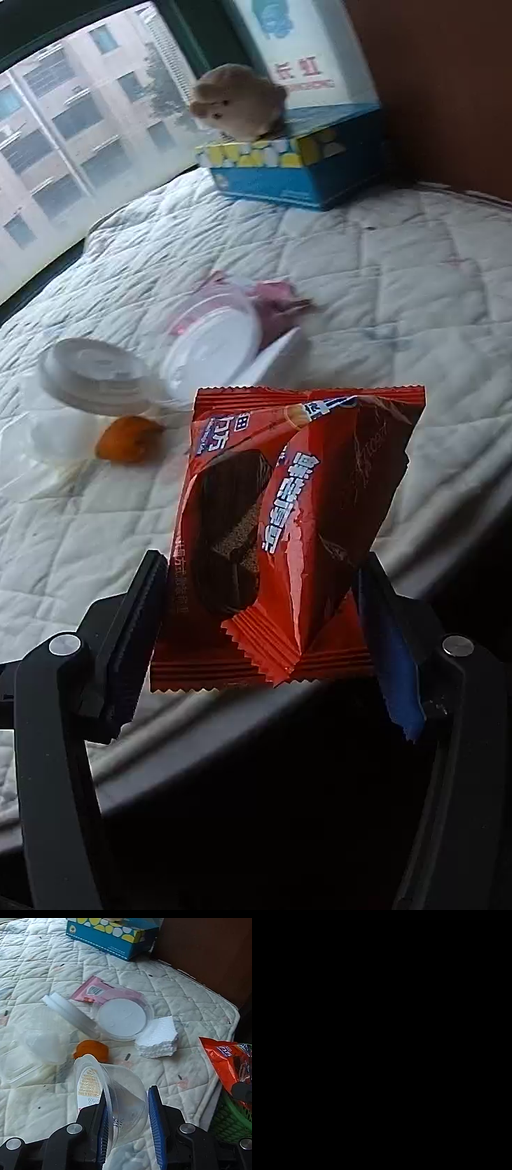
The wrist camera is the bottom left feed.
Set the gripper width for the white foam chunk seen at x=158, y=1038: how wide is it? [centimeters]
6.5 cm

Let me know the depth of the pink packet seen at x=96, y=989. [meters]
0.353 m

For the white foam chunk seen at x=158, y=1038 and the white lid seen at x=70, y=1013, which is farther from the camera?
The white foam chunk

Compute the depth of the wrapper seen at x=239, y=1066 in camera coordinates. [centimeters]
20.5 cm

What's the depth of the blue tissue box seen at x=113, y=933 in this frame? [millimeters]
443 mm

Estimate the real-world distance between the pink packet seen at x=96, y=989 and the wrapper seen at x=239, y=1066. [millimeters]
269 mm

